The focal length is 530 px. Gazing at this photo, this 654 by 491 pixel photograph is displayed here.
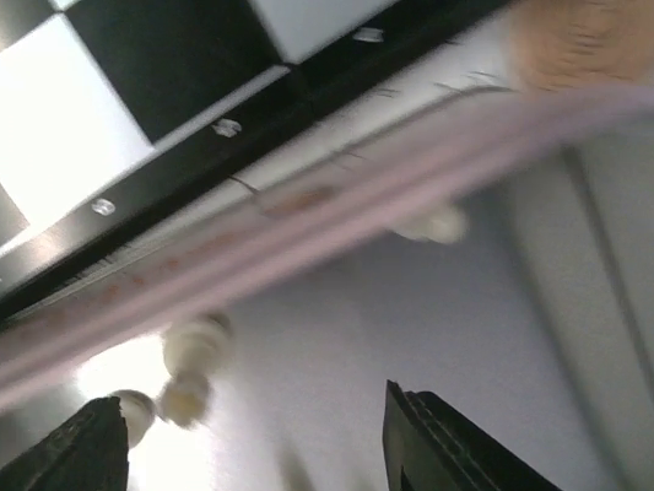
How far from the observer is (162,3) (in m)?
0.098

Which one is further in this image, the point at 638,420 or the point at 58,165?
the point at 638,420

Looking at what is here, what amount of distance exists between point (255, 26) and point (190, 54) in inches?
0.55

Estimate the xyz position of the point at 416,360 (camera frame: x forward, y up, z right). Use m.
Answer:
(0.140, -0.029, 0.022)

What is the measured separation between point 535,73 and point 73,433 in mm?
121

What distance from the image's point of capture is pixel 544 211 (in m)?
0.132

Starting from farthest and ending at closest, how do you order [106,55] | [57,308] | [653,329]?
[653,329], [57,308], [106,55]

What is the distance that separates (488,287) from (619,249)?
0.114 ft

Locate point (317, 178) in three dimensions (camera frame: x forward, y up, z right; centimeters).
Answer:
(12.4, 1.6, -0.3)

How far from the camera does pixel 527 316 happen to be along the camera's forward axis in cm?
14.0

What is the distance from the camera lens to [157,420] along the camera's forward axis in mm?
136

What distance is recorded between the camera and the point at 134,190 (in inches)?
4.24

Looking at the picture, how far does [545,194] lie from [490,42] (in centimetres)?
3.7

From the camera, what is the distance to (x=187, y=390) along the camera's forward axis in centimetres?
10.5

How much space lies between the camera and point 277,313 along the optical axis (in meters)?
0.131

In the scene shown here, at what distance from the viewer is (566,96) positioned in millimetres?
130

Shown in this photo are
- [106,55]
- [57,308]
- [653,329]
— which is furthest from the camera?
[653,329]

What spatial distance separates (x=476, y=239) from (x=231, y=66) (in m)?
0.071

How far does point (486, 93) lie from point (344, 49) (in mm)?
40

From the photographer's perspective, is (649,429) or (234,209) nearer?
(234,209)

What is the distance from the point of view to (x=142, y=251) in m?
0.122

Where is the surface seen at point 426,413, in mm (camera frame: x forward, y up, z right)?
(86, -26, 15)

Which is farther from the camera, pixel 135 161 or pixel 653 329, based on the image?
pixel 653 329
